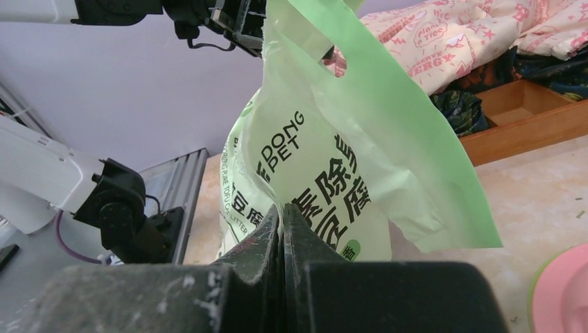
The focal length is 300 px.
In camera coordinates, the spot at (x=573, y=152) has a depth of thirty-five centimetres.
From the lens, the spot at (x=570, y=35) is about thirty-eight centimetres away.
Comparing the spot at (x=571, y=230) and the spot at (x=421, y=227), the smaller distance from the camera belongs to the spot at (x=421, y=227).
